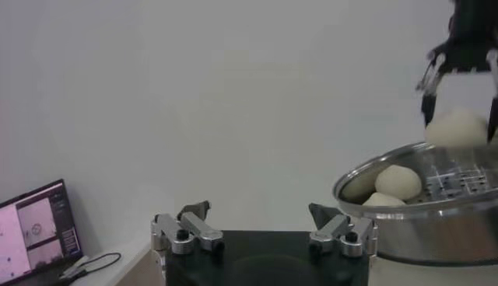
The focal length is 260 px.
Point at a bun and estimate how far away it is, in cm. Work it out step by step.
Position in the image: (458, 127)
Edges: (455, 108), (455, 146)
Size in the image = 146 - 108 = 38 px
True size ~ 5.5 cm
Depth = focal length * true size / size in the image = 260 * 5.5 / 38 = 37.6 cm
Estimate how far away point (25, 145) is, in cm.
82.1
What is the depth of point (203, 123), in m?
0.759
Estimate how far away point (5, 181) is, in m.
0.832
